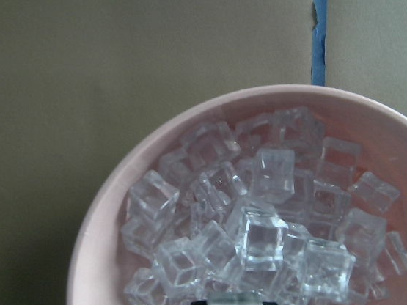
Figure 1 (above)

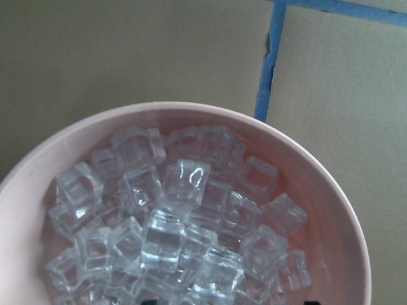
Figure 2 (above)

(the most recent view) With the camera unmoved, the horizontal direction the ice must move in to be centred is left.
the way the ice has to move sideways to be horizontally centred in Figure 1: left.
